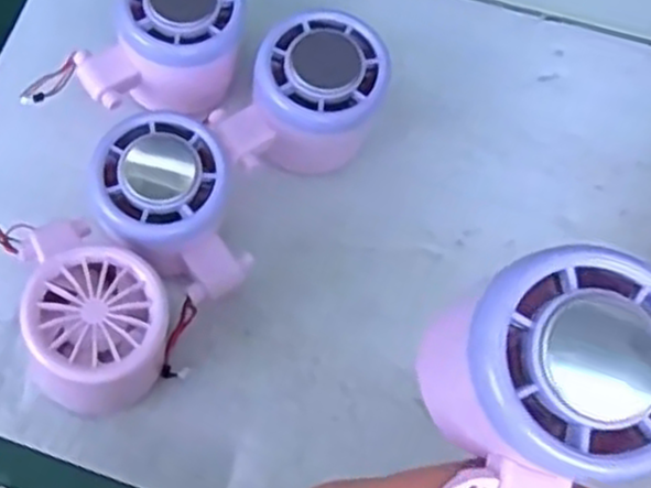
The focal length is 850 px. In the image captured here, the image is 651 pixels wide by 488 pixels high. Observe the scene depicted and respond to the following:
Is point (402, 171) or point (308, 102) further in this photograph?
point (402, 171)

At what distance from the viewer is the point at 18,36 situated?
0.391 meters

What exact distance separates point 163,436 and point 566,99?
0.249 metres

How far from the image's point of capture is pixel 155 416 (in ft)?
1.143

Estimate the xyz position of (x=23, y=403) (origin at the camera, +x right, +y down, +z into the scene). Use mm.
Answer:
(-125, 67, 338)

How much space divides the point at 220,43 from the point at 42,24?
0.361ft

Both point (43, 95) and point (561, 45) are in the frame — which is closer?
point (43, 95)

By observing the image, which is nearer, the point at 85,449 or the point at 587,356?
the point at 587,356

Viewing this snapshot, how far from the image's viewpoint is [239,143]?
35.9 centimetres

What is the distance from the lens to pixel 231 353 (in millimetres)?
358

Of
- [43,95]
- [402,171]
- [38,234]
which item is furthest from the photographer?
[402,171]

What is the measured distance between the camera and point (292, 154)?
1.234 feet

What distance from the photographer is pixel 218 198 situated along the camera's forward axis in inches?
12.85

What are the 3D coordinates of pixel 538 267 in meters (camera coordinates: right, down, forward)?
(0.050, 0.005, 0.221)

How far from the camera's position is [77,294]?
0.308 m

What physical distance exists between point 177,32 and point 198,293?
0.358ft

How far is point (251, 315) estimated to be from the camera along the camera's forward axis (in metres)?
0.362

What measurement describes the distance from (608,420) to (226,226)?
19.3 cm

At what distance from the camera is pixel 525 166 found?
417 millimetres

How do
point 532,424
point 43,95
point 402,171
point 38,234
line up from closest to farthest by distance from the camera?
1. point 532,424
2. point 38,234
3. point 43,95
4. point 402,171

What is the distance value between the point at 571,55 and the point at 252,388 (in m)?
0.228

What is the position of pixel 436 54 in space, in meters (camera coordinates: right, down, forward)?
(0.052, -0.093, 0.428)

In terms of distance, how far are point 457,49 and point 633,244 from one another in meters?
0.122
